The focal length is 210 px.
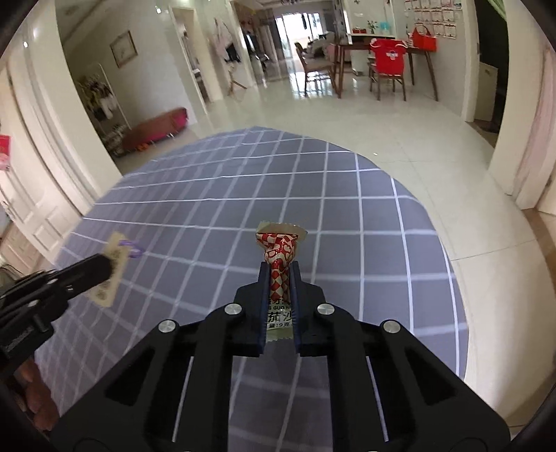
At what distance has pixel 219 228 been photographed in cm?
20.7

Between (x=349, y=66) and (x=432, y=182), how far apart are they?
351.2cm

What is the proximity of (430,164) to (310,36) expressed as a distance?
4.262 m

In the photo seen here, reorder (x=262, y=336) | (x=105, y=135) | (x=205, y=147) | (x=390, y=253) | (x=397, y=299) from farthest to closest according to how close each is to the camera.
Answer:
(x=105, y=135), (x=205, y=147), (x=390, y=253), (x=397, y=299), (x=262, y=336)

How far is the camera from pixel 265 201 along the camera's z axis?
0.218 metres

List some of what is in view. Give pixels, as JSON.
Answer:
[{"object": "crinkled red-and-white checked plastic sachet", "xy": [278, 257]}]

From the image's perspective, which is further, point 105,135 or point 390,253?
point 105,135

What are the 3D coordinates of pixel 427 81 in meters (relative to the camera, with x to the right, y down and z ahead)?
(2.041, -1.866, 2.004)

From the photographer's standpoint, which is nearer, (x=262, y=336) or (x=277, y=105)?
(x=262, y=336)

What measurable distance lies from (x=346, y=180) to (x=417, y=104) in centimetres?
266.9

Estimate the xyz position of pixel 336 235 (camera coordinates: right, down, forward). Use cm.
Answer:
(4.6, 1.6, 17.0)

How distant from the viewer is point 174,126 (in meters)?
2.484

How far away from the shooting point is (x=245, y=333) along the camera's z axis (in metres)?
0.072

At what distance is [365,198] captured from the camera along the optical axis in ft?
0.621

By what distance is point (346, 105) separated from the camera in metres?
2.123

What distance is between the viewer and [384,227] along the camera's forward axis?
163mm

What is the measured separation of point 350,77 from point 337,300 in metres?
4.066

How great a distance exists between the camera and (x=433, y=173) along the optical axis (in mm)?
1142
